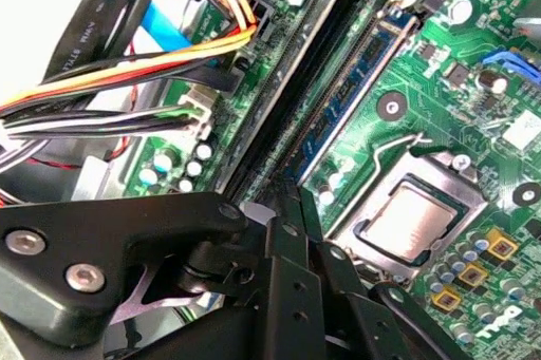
Operator: What's the actual width across the processor socket at pixel 406,220 in inches?
Robot: Approximately 2.2 inches.
